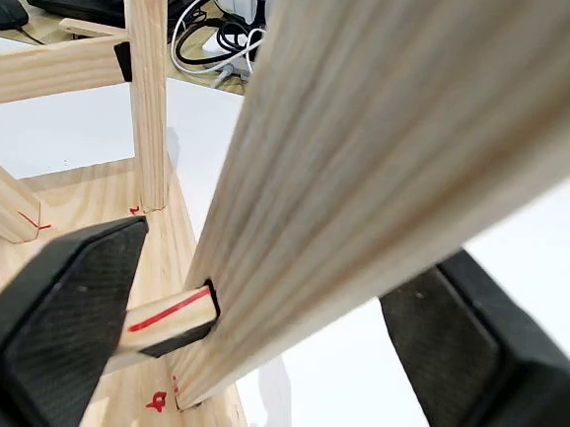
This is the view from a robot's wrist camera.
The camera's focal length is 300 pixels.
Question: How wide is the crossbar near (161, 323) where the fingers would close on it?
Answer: roughly 0.015m

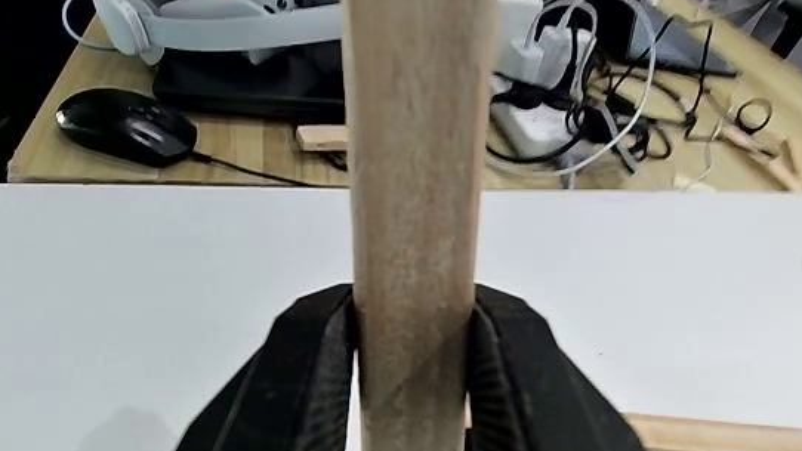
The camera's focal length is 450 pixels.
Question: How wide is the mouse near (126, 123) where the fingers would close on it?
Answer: roughly 0.061m

